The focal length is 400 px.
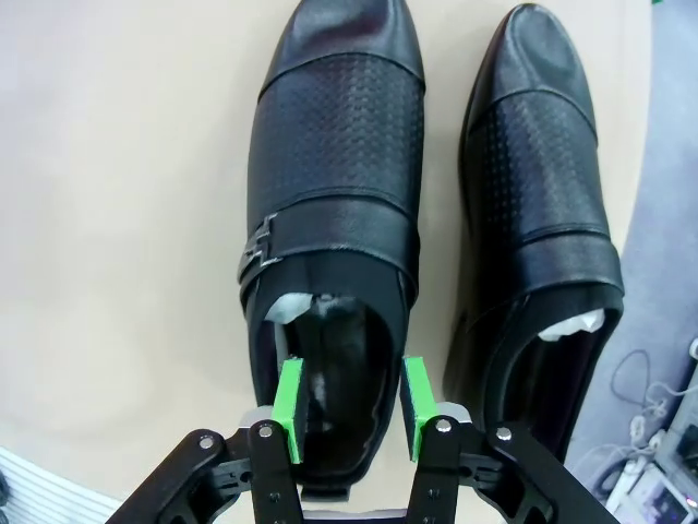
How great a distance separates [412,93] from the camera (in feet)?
0.567

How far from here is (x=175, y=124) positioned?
21.2cm

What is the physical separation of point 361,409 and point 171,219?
158 millimetres

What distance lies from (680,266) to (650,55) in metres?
1.510

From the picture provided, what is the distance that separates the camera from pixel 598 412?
1.335 meters

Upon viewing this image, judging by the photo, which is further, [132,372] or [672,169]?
[672,169]

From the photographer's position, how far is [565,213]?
15.8 centimetres

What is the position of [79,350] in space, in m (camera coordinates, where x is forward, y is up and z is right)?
(0.247, -0.061, -0.204)

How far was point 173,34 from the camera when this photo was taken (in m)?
0.196

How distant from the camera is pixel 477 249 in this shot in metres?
0.199

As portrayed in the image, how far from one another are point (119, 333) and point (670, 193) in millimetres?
1679

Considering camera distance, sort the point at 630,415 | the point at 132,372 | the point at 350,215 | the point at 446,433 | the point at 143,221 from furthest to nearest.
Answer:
1. the point at 630,415
2. the point at 132,372
3. the point at 143,221
4. the point at 350,215
5. the point at 446,433

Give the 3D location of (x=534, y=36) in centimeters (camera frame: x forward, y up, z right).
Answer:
(17.6, 13.0, 10.3)

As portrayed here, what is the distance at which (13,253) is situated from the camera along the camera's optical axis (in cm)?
22.5

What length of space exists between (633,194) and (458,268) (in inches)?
5.80

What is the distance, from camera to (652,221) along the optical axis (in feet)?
3.794
